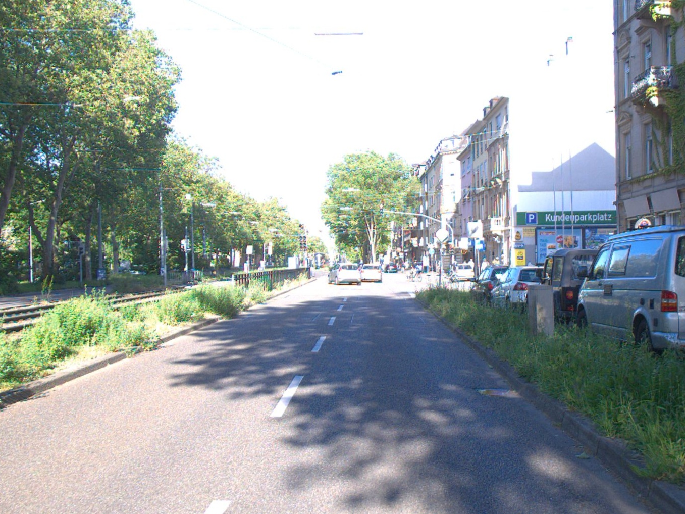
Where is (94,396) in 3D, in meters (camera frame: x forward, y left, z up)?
(9.56, 2.85, -1.53)

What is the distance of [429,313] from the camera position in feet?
83.8

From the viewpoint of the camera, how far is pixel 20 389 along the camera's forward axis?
932 cm

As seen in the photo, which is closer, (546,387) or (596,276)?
(546,387)

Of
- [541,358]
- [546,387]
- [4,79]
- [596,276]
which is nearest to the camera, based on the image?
[546,387]

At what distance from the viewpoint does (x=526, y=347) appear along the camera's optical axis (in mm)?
11804

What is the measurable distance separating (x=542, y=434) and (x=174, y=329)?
11234 mm

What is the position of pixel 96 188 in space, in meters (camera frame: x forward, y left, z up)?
(68.01, 20.03, 5.32)

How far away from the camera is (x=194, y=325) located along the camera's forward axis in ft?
60.9

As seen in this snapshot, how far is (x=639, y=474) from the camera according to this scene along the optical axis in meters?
5.80

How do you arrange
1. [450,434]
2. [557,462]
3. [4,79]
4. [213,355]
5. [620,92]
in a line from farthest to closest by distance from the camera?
[620,92], [4,79], [213,355], [450,434], [557,462]

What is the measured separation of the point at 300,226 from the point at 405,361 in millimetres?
54623

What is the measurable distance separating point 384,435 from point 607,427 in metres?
1.97

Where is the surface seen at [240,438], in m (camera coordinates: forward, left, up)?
(7.28, 0.90, -1.54)

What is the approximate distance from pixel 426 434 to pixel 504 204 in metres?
61.3

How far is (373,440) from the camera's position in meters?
7.21

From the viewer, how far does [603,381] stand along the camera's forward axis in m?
7.80

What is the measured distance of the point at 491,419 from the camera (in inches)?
327

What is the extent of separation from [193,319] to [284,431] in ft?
40.9

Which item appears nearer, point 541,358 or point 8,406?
point 8,406

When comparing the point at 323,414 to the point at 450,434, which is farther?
the point at 323,414

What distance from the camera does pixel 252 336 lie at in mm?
17374

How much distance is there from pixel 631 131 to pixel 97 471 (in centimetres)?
3431
